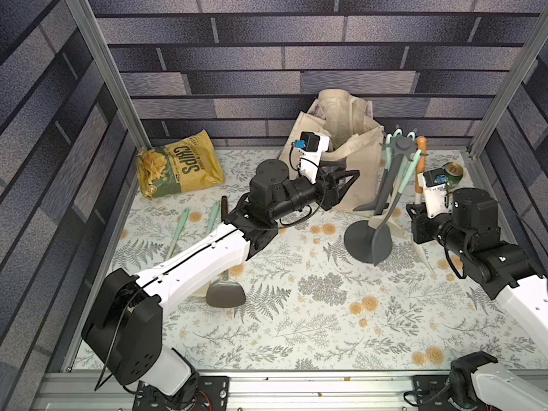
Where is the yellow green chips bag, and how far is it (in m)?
(193, 162), 1.097 m
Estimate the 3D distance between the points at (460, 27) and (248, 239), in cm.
82.7
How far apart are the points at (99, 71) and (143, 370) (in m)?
0.851
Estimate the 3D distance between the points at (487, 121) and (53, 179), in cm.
126.3
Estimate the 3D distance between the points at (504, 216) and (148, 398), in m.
1.118
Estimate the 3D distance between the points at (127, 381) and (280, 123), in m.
0.888
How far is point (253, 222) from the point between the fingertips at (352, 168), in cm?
24.1
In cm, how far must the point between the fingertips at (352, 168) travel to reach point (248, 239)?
27.1
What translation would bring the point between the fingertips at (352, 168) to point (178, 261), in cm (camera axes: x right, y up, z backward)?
-29.0, -14.2, 21.3
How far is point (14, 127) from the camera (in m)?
0.682
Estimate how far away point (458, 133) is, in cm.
123.7
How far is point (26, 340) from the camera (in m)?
0.719
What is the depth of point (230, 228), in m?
0.582
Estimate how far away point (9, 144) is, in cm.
66.9
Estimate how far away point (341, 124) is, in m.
1.116
